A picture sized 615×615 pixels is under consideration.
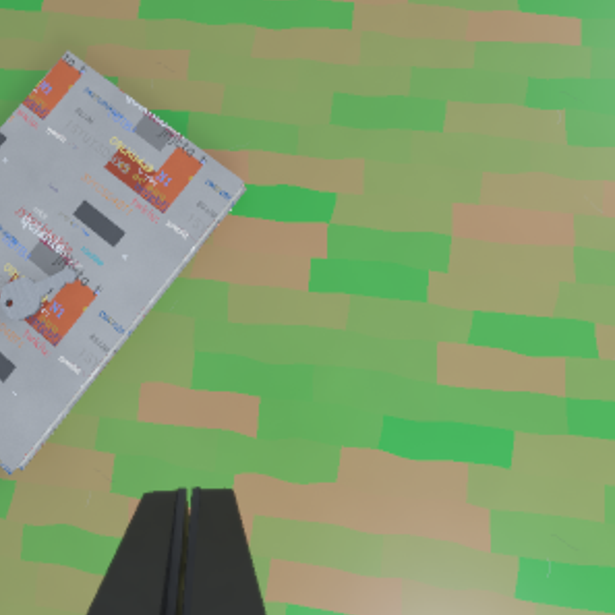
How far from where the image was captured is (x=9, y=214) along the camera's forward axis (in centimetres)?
33.7

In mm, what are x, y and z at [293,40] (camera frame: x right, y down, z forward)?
(-8, -148, 360)

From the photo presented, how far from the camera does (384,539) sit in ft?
1.117

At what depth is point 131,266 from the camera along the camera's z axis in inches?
13.19

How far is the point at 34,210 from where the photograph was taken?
13.27 inches

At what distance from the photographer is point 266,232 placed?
0.351 metres

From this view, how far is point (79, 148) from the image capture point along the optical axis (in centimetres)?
34.0

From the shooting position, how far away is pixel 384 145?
1.166ft

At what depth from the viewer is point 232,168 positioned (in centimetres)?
35.4
